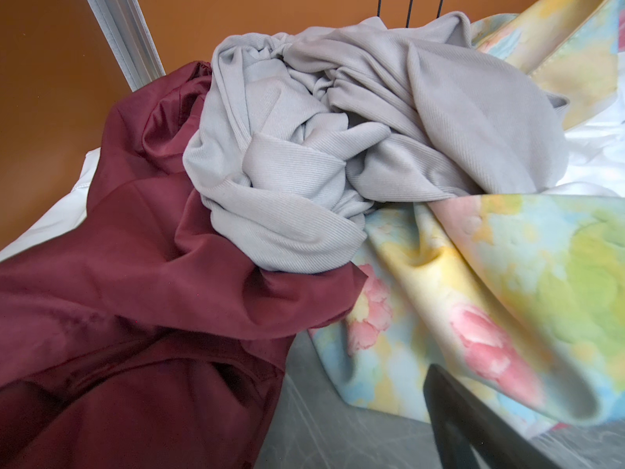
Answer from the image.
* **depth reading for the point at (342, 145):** 14.2 centimeters.
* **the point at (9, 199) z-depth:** 23.4 centimeters.
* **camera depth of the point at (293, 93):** 16.8 centimeters.
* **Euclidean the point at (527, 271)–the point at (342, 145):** 9.5 centimeters.
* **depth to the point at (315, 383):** 15.9 centimeters.
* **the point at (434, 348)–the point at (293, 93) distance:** 16.2 centimeters.
